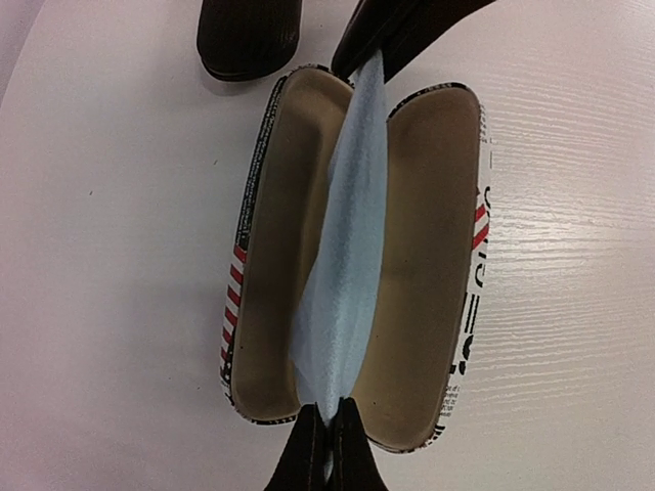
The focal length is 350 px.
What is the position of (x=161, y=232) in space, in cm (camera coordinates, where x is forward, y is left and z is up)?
(19.3, 9.3, 0.4)

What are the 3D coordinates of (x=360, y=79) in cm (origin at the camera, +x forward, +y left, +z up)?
(8.7, -1.2, 4.3)

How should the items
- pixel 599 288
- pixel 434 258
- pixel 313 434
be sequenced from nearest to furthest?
pixel 313 434 → pixel 434 258 → pixel 599 288

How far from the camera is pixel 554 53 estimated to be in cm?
16.7

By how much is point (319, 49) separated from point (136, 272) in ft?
0.577

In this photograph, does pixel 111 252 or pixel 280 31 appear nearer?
pixel 280 31

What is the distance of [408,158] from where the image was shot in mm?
153

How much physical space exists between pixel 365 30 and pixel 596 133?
17.5 cm

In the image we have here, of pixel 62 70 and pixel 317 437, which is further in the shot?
pixel 62 70

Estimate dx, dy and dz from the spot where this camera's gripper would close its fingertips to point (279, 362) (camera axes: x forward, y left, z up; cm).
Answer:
(4.5, 1.5, 0.2)

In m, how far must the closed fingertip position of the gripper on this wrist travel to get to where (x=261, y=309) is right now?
0.052

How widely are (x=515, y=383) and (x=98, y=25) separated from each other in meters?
0.415

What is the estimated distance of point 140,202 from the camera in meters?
0.198

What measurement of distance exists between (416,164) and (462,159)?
2.6cm

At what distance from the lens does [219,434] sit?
17.3cm

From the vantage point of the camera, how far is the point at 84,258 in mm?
202

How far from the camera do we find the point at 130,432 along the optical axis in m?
0.182

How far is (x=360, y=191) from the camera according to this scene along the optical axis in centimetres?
8.5

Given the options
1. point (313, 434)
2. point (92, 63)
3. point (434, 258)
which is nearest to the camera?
point (313, 434)

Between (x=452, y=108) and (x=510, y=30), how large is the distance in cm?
11.1

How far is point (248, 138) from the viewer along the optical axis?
7.50 inches

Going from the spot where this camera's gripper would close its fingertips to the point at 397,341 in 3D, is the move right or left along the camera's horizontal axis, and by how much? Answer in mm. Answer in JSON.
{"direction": "right", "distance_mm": 32}

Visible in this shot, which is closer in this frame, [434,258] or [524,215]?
[434,258]

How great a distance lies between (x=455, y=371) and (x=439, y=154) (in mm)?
86

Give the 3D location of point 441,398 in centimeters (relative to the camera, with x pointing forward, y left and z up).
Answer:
(11.0, -4.4, -5.6)

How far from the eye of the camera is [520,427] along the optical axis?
14.7 cm

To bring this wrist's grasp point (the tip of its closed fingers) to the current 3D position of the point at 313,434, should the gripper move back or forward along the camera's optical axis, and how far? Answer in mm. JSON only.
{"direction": "back", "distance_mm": 19}
